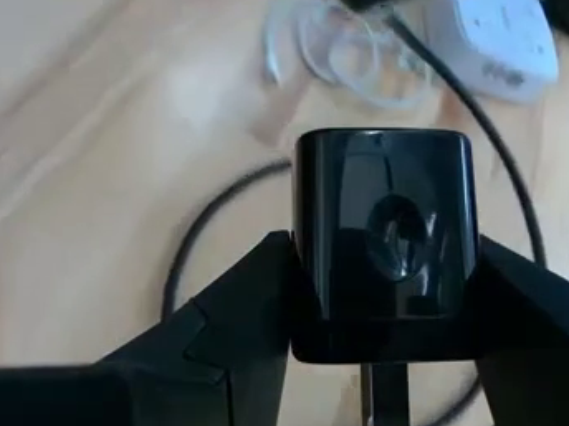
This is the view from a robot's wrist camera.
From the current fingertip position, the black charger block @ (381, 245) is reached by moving 0 cm to the left, 1 cm up and 2 cm back.
